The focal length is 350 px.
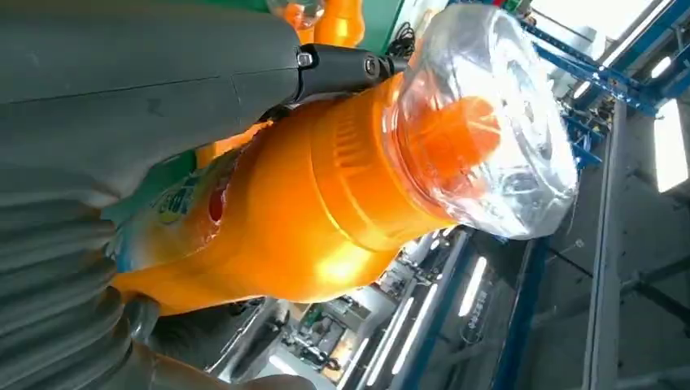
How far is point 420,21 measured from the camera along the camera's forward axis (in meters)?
1.06

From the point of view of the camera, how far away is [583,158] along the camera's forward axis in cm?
264.1

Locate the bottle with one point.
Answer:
(325, 204)
